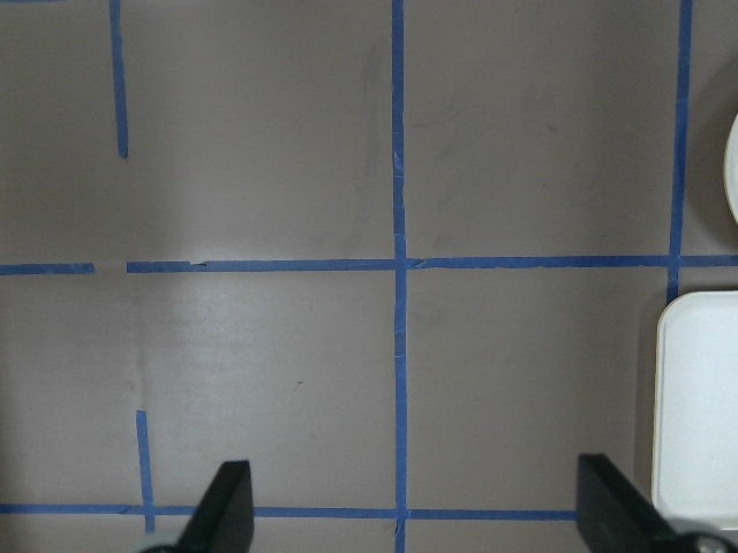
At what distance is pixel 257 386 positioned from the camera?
50.0 centimetres

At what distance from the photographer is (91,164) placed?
47.9cm

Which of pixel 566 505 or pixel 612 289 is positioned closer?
pixel 612 289

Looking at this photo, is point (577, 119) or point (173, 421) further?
point (173, 421)

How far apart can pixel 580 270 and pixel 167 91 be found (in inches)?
15.46

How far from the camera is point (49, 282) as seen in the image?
1.627 ft

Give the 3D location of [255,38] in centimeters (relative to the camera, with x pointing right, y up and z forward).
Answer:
(-9.9, 20.3, 45.7)

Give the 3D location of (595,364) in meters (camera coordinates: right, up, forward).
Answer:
(0.201, -0.079, 0.481)

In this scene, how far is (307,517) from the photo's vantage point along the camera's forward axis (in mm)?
517

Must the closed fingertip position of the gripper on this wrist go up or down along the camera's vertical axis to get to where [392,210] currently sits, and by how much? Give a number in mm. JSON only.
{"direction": "up", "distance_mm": 116}

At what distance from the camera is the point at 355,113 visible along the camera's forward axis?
1.513 feet

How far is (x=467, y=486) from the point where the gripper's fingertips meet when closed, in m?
0.379

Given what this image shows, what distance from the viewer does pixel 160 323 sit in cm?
49.6

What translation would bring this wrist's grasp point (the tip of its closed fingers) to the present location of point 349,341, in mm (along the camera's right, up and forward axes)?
(-31, -2, 330)

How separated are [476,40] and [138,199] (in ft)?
1.065

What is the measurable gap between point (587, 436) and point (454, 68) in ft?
1.143

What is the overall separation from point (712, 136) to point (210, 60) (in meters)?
0.430

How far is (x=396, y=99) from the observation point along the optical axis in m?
0.458

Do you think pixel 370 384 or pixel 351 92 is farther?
pixel 370 384

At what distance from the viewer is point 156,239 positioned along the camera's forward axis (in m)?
0.485

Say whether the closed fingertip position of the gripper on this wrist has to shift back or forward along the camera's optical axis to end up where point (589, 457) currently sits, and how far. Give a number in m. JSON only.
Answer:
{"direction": "back", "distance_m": 0.020}

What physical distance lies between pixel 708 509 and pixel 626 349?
0.172 meters

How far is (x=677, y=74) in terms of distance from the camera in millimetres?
444

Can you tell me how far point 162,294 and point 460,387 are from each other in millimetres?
287

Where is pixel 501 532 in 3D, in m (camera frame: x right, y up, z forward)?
(0.123, -0.244, 0.508)
